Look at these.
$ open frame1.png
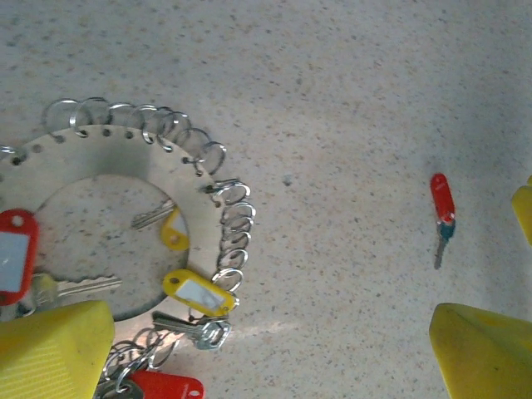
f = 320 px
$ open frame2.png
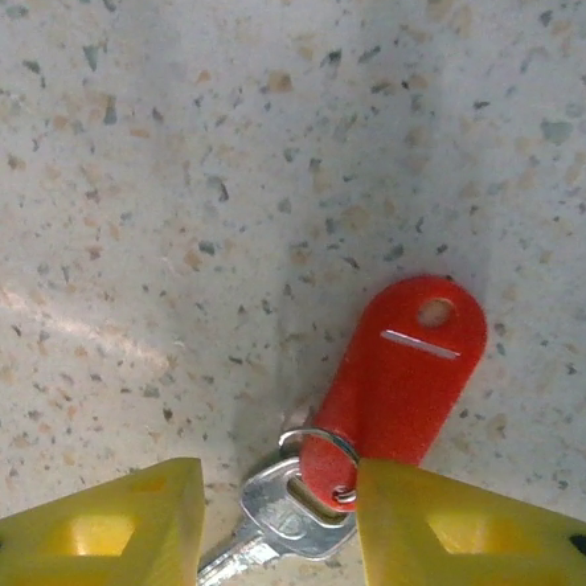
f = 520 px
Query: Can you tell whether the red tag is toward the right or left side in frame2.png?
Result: Right.
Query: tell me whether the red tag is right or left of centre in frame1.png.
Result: Left.
